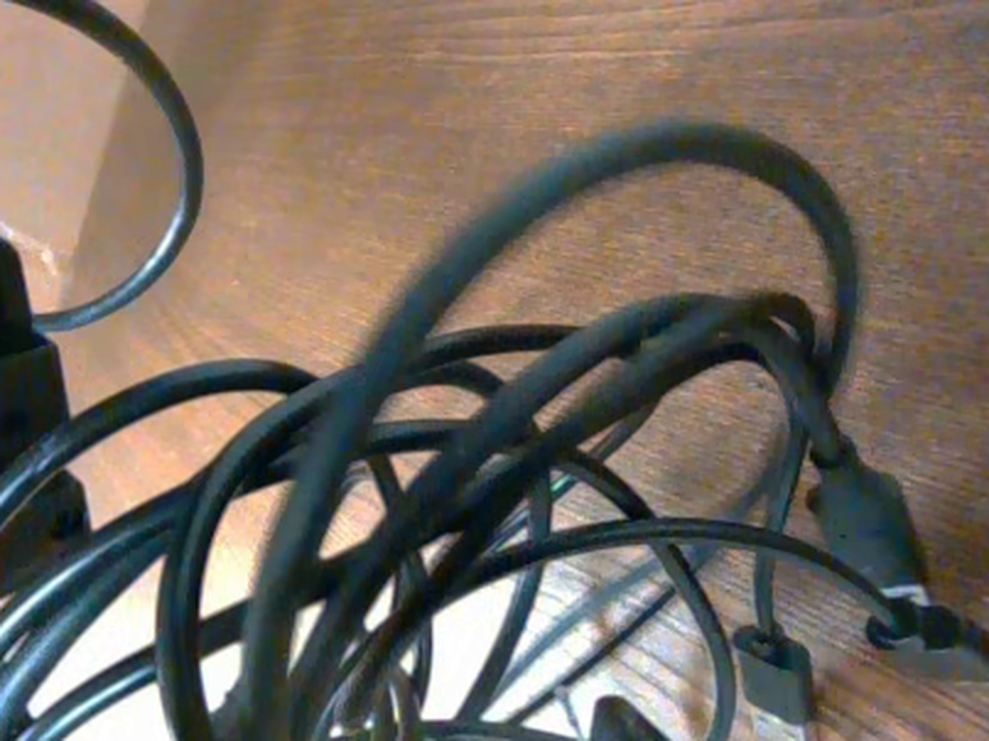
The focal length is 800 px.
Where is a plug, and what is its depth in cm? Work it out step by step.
Position in the image: (774, 658)
Opposite edges: (747, 699), (812, 685)
Apparent span = sqrt((812 - 747)^2 + (699 - 685)^2) = 66 px
Actual span ≈ 1.3 cm
Depth = focal length * actual span / apparent span = 800 * 1.3 / 66 = 15.8 cm
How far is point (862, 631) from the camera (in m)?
0.16
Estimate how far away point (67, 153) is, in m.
0.71
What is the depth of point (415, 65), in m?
0.33
